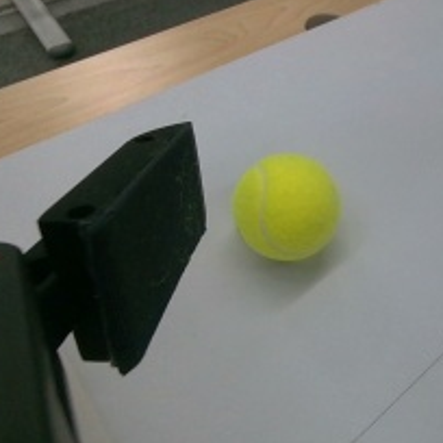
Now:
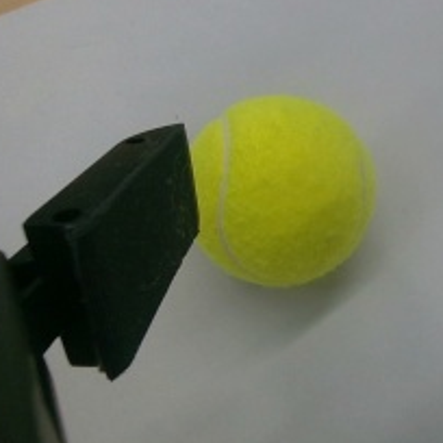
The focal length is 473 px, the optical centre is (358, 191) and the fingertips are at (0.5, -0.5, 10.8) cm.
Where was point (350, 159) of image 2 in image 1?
[328, 184]
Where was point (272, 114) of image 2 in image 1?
[285, 160]
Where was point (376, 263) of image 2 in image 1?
[344, 253]
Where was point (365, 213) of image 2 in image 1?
[337, 214]
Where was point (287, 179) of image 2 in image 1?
[296, 190]
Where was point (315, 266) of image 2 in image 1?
[313, 239]
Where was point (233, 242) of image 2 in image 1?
[268, 226]
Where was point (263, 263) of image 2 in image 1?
[285, 238]
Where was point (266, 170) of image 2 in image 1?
[285, 186]
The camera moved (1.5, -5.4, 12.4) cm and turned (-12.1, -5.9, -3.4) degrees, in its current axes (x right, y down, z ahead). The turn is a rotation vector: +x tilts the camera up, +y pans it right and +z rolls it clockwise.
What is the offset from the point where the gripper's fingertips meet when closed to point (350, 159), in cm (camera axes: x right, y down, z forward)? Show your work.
Same point in image 1: (328, 184)
Lens distortion: small
With the camera's turn undone = (328, 184) rotated by (12.1, 5.9, 3.4) degrees = (380, 82)
Parallax in y = 82 - 159 = -77 px
Pixels from centre = 82 - 191 = -109 px
Depth = (focal length * move down - pixels from centre * move ahead) / parallax = (473 * (-5.4) - (-109) * 12.4) / (-77) = (-2554.2 - (-1351.6)) / (-77) = -1202.6 / (-77) = 15.6 cm
Right of the camera = (x - centre x) * depth / focal length = (350 - 358) * 15.6 / 473 = -0.3 cm
Down from the camera = (y - centre y) * depth / focal length = (159 - 191) * 15.6 / 473 = -1.1 cm
From the fingertips = (right, down, depth) - fingertips = (-0.3, -1.1, 15.6) - (0.5, -0.5, 10.8) = (-0.8, -0.6, 4.8) cm
Would closing now pinch that exact spot? no
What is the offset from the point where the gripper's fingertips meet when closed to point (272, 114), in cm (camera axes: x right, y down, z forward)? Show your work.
Same point in image 1: (285, 160)
Lens distortion: small
With the camera's turn undone = (285, 160) rotated by (12.1, 5.9, 3.4) degrees = (338, 55)
Parallax in x = 338 - 272 = 66 px
Pixels from centre = 338 - 358 = -20 px
Depth = (focal length * move right - pixels from centre * move ahead) / parallax = (473 * 1.5 - (-20) * 12.4) / 66 = (709.5 - (-248)) / 66 = 957.5 / 66 = 14.5 cm
Right of the camera = (x - centre x) * depth / focal length = (272 - 358) * 14.5 / 473 = -2.6 cm
Down from the camera = (y - centre y) * depth / focal length = (114 - 191) * 14.5 / 473 = -2.4 cm
From the fingertips = (right, down, depth) - fingertips = (-2.6, -2.4, 14.5) - (0.5, -0.5, 10.8) = (-3.1, -1.9, 3.7) cm
Would closing now pinch that exact spot? no
